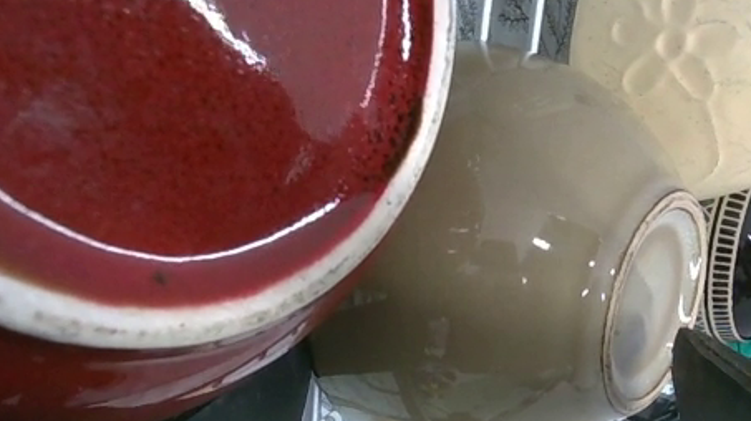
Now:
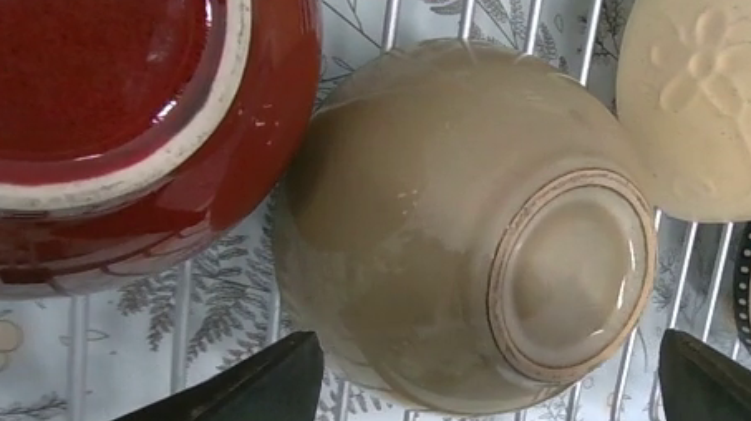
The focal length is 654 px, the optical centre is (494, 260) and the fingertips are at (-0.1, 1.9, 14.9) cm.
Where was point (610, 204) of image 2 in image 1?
[678, 222]
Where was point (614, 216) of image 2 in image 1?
[678, 232]
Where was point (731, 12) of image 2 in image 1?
out of view
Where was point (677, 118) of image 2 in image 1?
[641, 101]
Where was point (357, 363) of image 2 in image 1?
[389, 417]
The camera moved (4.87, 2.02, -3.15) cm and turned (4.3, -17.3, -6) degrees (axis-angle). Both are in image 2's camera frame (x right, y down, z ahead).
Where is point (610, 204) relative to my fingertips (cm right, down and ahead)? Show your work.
Match in image 1: (678, 222)
Lens distortion: small
Without the rotation = (678, 222) rotated by (-4.3, 17.3, 6) degrees = (919, 303)
Shift in x = 919 - 610 = 309 px
Pixels from centre = 919 - 494 = 425 px
Depth = (focal length * move right - pixels from centre * move ahead) / shift = (654 * 4.87 - 425 * (-3.15)) / 309 = (3184.98 - (-1338.75)) / 309 = 4523.73 / 309 = 14.6 cm
Right of the camera = (x - centre x) * depth / focal length = (610 - 494) * 14.6 / 654 = 2.6 cm
Down from the camera = (y - centre y) * depth / focal length = (204 - 260) * 14.6 / 654 = -1.3 cm
Offset = (right, down, depth) - fingertips = (2.6, -1.3, 14.6) - (-0.1, 1.9, 14.9) = (2.7, -3.2, -0.3) cm
Is that point where the fingertips would close? no
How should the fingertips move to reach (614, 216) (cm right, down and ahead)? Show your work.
Match in image 1: (678, 232)
Lens distortion: small
Without the rotation = (678, 232) rotated by (-4.3, 17.3, 6) degrees = (918, 315)
Shift in x = 918 - 614 = 304 px
Pixels from centre = 918 - 494 = 424 px
Depth = (focal length * move right - pixels from centre * move ahead) / shift = (654 * 4.87 - 424 * (-3.15)) / 304 = (3184.98 - (-1335.6)) / 304 = 4520.58 / 304 = 14.9 cm
Right of the camera = (x - centre x) * depth / focal length = (614 - 494) * 14.9 / 654 = 2.7 cm
Down from the camera = (y - centre y) * depth / focal length = (216 - 260) * 14.9 / 654 = -1.0 cm
Offset = (right, down, depth) - fingertips = (2.7, -1.0, 14.9) - (-0.1, 1.9, 14.9) = (2.8, -2.9, 0.0) cm
Is that point where the fingertips would close? no
